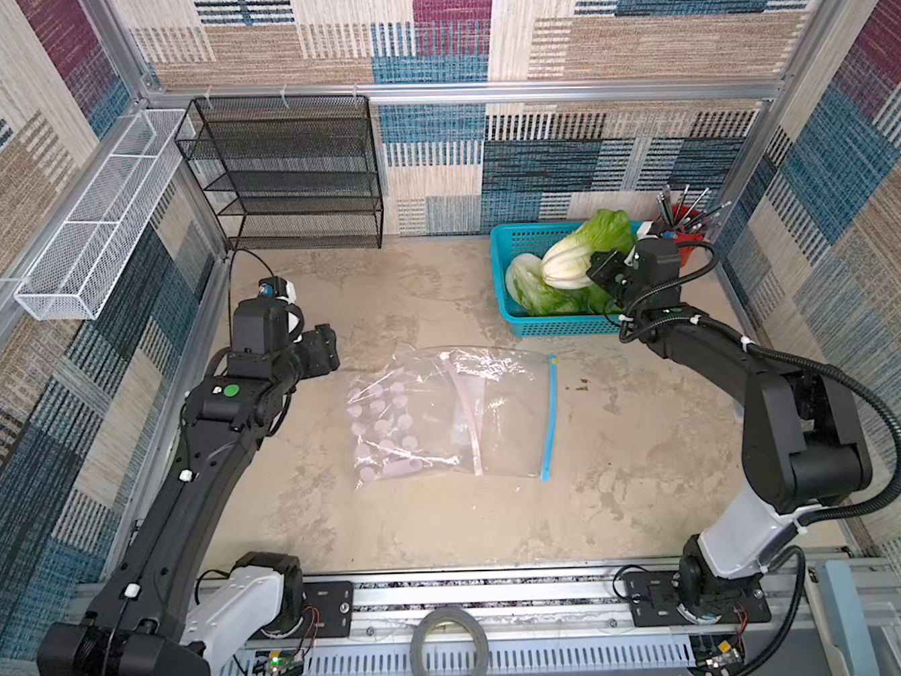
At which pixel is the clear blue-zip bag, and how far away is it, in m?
(507, 400), 0.955 m
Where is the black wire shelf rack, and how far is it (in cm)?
(285, 171), 111.3 cm
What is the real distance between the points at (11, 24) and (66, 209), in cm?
24.5
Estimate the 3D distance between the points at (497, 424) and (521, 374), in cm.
11.1
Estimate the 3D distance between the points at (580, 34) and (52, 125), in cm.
84.8
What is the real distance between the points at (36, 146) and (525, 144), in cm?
83.0
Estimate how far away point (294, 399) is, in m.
0.682
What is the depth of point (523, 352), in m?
1.017
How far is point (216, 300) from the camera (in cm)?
115.1
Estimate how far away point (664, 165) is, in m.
1.128
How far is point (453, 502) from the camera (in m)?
0.840
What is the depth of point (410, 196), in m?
1.180
